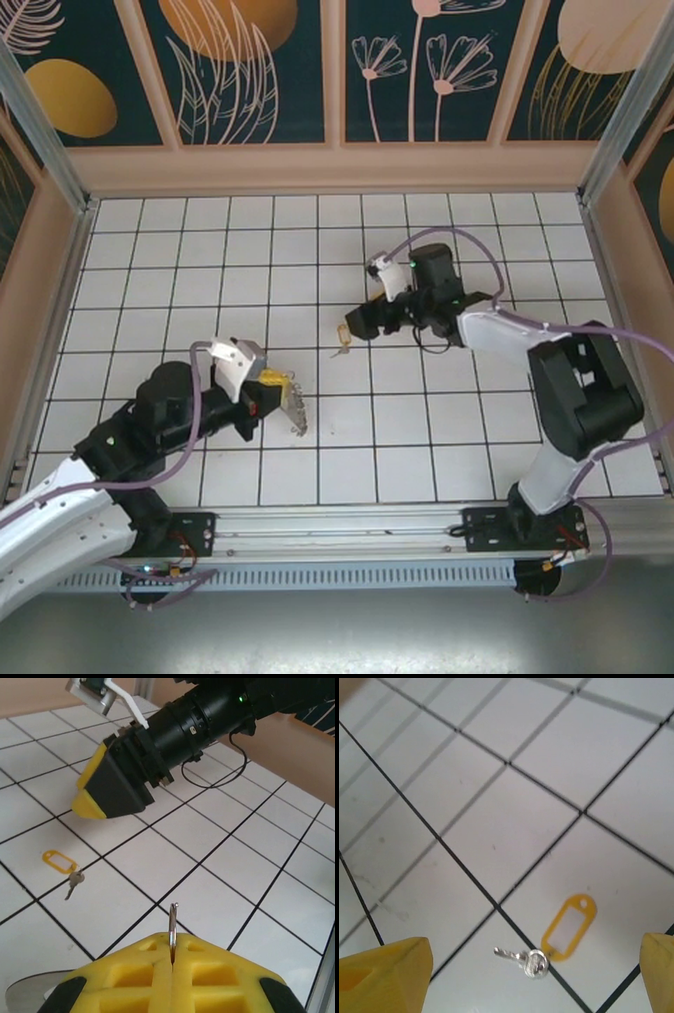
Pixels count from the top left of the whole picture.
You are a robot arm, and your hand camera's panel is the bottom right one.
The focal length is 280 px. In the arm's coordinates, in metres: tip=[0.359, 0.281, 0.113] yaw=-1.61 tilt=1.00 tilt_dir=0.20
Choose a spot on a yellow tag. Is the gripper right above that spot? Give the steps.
Yellow tag: pixel (569, 928)
Where the gripper would land: (587, 970)
Offset right in the picture ≈ -0.010 m
Offset up in the picture ≈ 0.027 m
Picture right, in the arm's axes = (cos(yaw), sin(yaw)) = (cos(-1.61), sin(-1.61)) = (-0.039, -0.999)
Picture up, in the arm's axes = (-sin(yaw), cos(yaw)) = (0.999, -0.039)
Move = offset right × picture right + offset up × picture up = -0.010 × (-0.039, -0.999) + 0.027 × (0.999, -0.039) = (0.027, 0.009) m
Goal = tip + move = (0.359, 0.281) + (0.027, 0.009) = (0.386, 0.290) m
Distance to move = √(0.027² + 0.009²) = 0.028 m
Lined up (within 0.02 m)? 0.028 ≥ 0.02, so no
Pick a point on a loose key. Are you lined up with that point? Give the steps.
Loose key: pixel (527, 961)
Where the gripper would land: (587, 970)
Offset right in the picture ≈ -0.041 m
Offset up in the picture ≈ 0.007 m
Picture right, in the arm's axes = (cos(yaw), sin(yaw)) = (cos(-1.61), sin(-1.61)) = (-0.039, -0.999)
Picture up, in the arm's axes = (-sin(yaw), cos(yaw)) = (0.999, -0.039)
Move = offset right × picture right + offset up × picture up = -0.041 × (-0.039, -0.999) + 0.007 × (0.999, -0.039) = (0.009, 0.041) m
Goal = tip + move = (0.359, 0.281) + (0.009, 0.041) = (0.368, 0.322) m
Distance to move = √(0.009² + 0.041²) = 0.042 m
Lined up (within 0.02 m)? 0.042 ≥ 0.02, so no
